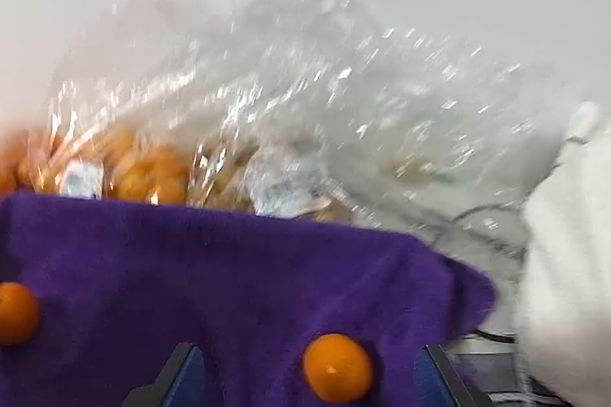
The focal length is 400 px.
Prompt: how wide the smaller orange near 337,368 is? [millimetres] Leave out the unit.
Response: 35

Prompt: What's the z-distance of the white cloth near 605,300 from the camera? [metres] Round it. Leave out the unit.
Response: 0.17

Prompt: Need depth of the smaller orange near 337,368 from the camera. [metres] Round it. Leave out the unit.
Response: 0.18

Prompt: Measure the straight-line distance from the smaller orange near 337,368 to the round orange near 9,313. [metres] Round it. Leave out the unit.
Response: 0.20

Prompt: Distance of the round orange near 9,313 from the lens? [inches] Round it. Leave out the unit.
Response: 8

